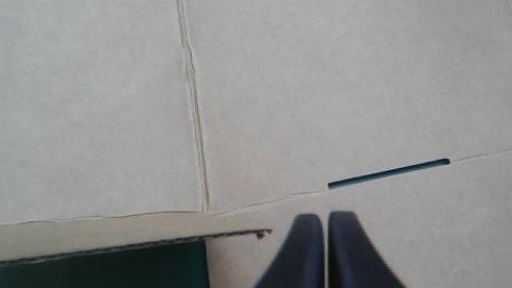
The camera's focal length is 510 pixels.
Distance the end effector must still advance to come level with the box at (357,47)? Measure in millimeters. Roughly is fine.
167 millimeters.
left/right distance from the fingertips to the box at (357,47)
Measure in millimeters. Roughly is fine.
Right 19 millimeters.
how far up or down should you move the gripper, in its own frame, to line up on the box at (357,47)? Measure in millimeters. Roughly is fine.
Up 9 millimeters.
